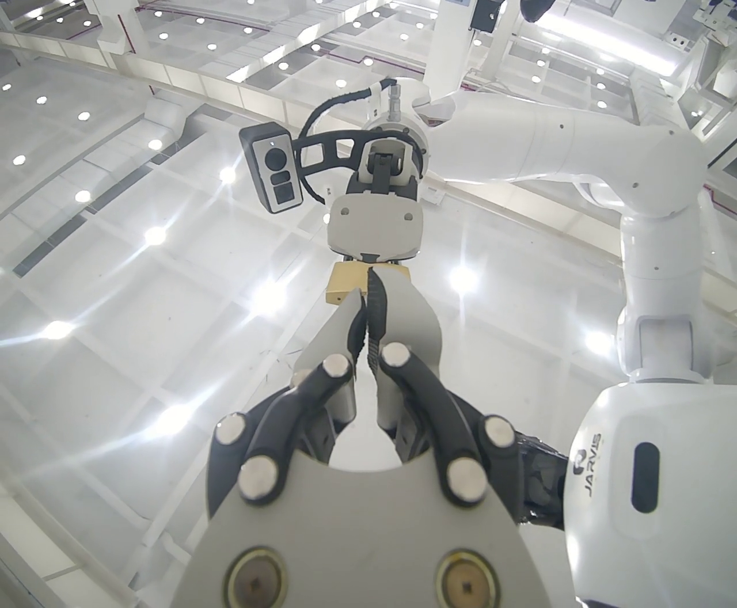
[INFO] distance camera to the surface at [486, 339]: 11.6 feet
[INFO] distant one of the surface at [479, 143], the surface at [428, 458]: the surface at [479, 143]
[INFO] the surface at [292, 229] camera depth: 14.2 feet
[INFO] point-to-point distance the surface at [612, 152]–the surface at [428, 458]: 1.3 feet
